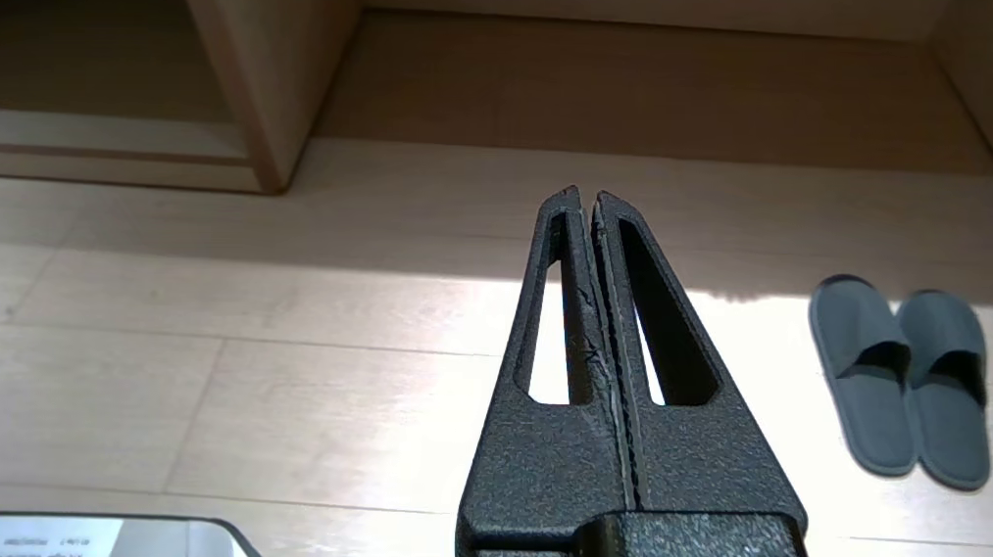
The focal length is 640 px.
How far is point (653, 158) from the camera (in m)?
1.054
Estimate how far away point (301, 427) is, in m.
0.743
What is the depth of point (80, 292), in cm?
85.0
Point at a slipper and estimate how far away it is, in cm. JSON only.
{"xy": [865, 355], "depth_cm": 79.9}
